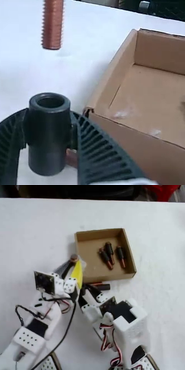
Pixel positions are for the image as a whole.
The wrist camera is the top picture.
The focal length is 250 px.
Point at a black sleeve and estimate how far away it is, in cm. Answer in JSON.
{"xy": [48, 136], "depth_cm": 11.4}
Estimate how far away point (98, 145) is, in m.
0.101
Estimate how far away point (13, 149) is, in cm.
10.1
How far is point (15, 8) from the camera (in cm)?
44.0
